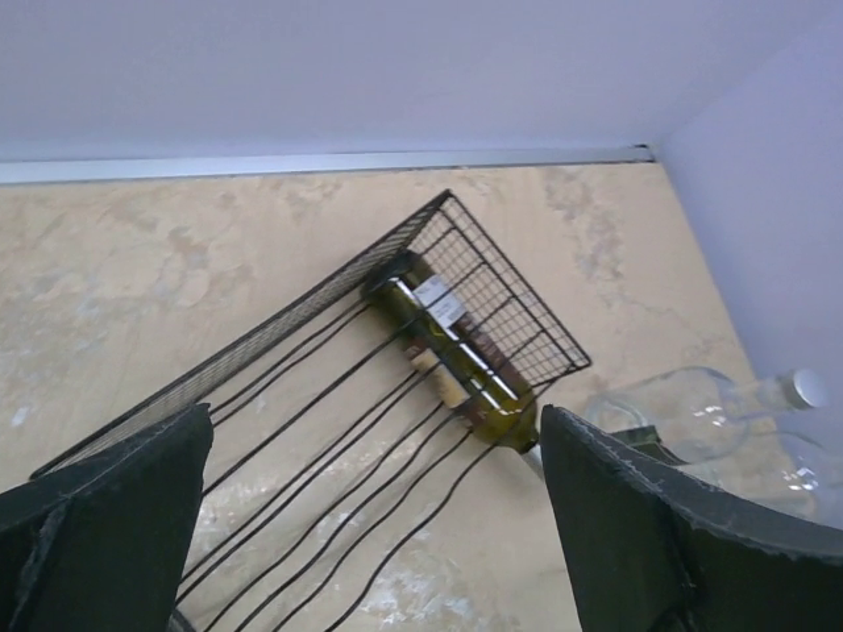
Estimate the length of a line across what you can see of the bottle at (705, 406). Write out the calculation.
Real size ≈ 8.7 cm
Endpoints: (695, 366), (718, 457)
Apparent size = √((718 - 695)² + (457 - 366)²) = 94 px
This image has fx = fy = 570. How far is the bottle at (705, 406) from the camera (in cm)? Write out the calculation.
Depth = focal length · real size / apparent size = 570 · 8.7 / 94 = 52.8 cm
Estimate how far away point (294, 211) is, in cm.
59.7
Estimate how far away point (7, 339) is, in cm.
45.7
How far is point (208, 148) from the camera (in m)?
0.575
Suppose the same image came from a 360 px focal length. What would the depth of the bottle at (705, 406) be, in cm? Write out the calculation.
Depth = focal length · real size / apparent size = 360 · 8.7 / 94 = 33.3 cm
